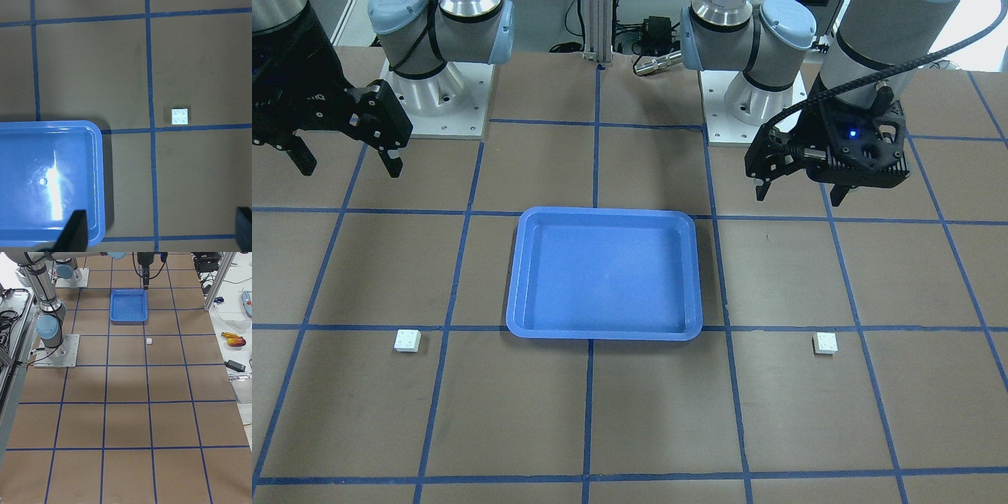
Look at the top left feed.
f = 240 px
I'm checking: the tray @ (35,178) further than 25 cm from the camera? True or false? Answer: true
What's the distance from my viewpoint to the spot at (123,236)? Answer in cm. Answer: 53.9
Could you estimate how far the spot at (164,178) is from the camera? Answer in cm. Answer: 52.3
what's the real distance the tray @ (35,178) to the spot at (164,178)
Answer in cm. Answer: 28.1
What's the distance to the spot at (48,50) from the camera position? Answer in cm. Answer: 52.9
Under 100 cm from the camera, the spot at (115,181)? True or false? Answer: true
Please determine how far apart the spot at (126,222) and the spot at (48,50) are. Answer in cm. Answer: 40.8
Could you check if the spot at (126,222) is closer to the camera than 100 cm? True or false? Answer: true
